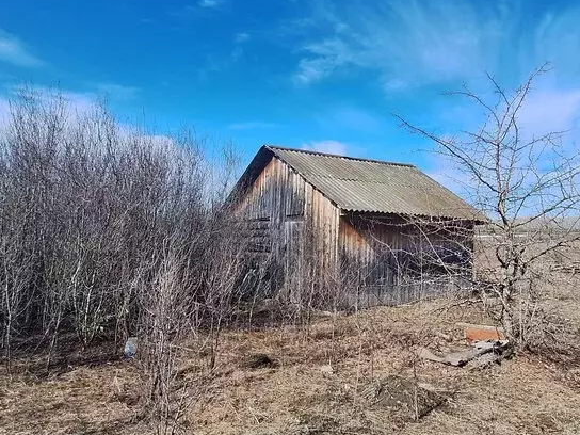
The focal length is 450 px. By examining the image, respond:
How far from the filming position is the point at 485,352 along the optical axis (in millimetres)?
7265

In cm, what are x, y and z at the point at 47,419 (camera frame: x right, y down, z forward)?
(-266, 224, 504)

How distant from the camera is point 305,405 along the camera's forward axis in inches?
213

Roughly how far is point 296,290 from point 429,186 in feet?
29.9

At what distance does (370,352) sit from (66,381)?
4817 mm

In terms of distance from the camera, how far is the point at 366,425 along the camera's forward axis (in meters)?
4.79

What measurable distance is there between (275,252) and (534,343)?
7.65 metres

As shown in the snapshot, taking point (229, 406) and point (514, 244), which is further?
point (514, 244)

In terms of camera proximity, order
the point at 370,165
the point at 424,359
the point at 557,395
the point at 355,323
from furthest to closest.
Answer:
the point at 370,165 > the point at 355,323 > the point at 424,359 > the point at 557,395

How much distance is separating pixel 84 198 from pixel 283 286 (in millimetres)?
5644

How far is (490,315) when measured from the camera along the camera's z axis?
23.5 ft

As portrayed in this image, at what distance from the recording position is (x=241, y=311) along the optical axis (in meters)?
11.3

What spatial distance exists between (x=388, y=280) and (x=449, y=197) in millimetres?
5753

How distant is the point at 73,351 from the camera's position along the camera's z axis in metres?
8.00

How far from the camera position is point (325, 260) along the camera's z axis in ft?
40.3

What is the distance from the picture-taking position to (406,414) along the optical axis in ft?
16.7

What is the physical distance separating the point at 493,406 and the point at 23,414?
5.52m

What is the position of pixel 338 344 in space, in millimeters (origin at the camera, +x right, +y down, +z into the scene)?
(935, 2419, 8439)

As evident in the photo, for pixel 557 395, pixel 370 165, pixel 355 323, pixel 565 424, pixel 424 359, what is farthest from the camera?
pixel 370 165

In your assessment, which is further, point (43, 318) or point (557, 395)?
point (43, 318)

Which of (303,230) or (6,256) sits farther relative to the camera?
(303,230)

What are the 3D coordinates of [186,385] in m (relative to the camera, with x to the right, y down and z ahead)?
(-1.37, 2.25, 6.02)

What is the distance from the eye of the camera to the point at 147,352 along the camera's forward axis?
16.5ft
